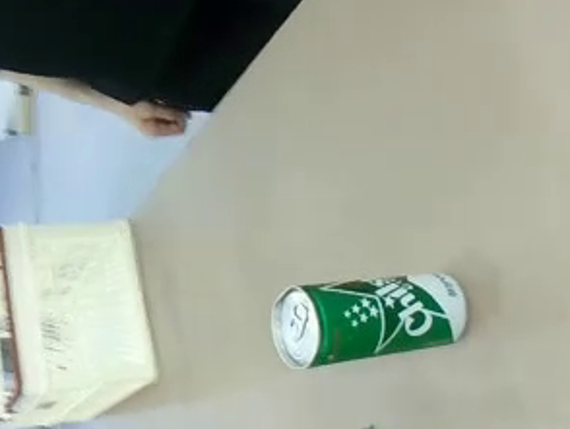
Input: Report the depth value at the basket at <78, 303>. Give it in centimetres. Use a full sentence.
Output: Looking through the camera, the basket at <78, 303> is about 95.3 centimetres away.
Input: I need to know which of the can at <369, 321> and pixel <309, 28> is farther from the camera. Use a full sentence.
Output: In terms of distance to the camera, between the can at <369, 321> and pixel <309, 28> the larger belongs to pixel <309, 28>.
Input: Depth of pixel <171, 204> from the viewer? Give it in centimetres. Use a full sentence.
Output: The distance between the camera and pixel <171, 204> comes out to 92.5 centimetres.
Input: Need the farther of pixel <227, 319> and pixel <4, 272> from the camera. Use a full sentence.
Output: Between pixel <227, 319> and pixel <4, 272>, the more distant from the lens is pixel <4, 272>.
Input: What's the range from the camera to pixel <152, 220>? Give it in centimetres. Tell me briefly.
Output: Pixel <152, 220> is at a depth of 98.5 centimetres.
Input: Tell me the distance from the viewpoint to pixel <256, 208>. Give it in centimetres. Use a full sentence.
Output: From where the picture was taken, pixel <256, 208> is about 74.2 centimetres away.
